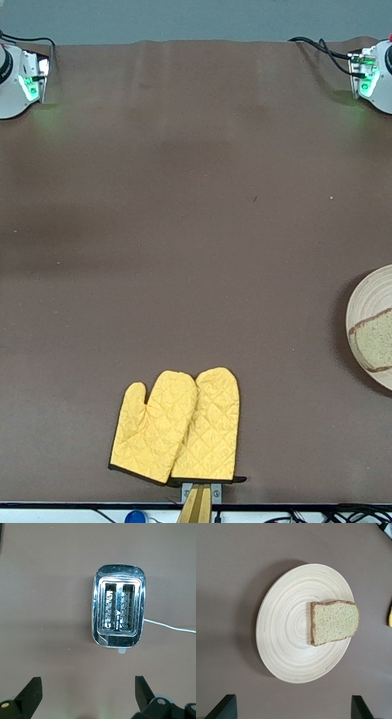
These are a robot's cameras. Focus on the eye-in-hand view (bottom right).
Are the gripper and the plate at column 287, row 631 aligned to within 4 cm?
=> no
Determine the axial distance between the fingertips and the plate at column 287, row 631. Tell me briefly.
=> 31.9 cm forward.
